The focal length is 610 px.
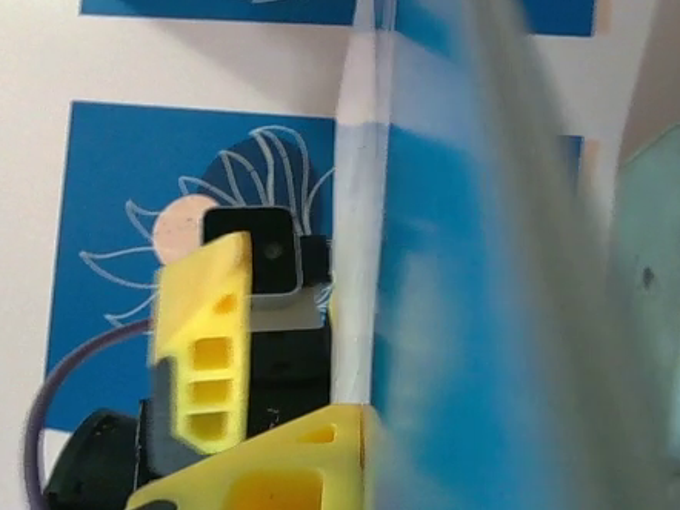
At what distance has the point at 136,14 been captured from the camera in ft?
2.398

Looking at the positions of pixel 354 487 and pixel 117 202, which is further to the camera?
pixel 117 202

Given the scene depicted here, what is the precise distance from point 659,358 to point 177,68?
0.598 meters

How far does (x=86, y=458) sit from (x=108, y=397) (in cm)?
51.0

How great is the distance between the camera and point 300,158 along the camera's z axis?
692 millimetres

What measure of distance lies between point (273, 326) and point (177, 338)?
95 millimetres

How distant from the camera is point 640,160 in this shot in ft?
1.751

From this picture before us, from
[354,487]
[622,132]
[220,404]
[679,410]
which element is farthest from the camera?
[622,132]

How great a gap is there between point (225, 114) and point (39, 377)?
0.406m

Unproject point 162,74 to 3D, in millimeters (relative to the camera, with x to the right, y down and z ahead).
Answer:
(-215, -220, 727)

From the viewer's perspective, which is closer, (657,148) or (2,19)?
(657,148)

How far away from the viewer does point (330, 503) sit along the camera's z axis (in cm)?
6.6

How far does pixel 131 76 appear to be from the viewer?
736 mm

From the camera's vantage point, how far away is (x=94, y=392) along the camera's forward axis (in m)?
0.747

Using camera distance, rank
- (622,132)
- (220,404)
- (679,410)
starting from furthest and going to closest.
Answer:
(622,132)
(679,410)
(220,404)

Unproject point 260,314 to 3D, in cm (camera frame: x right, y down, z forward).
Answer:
(-3.4, 2.5, 26.0)

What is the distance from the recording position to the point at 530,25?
2.110ft

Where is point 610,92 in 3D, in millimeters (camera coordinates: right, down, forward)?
(291, -175, 631)

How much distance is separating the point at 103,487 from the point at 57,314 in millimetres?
560

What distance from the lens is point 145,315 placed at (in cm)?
73.9

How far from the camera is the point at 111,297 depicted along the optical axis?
2.454ft

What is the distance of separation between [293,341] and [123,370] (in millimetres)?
558
